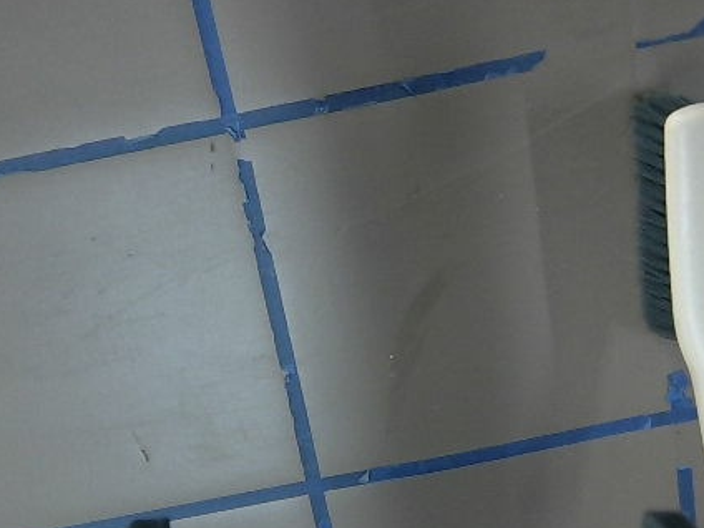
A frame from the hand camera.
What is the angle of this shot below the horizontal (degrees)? 74°
